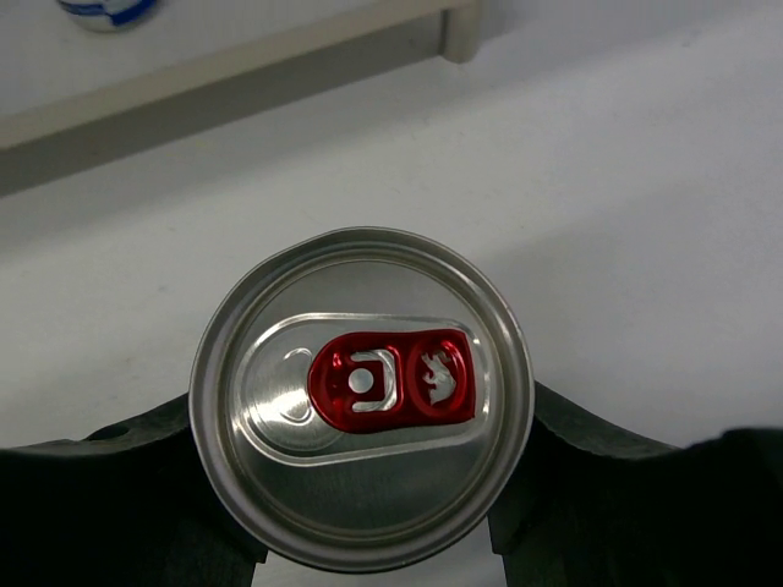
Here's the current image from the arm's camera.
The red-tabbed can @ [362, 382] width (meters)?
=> 0.059 m or so.
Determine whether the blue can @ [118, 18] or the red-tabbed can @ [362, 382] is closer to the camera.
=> That's the red-tabbed can.
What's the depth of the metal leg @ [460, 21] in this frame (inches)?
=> The camera is 11.0 in from the metal leg @ [460, 21].
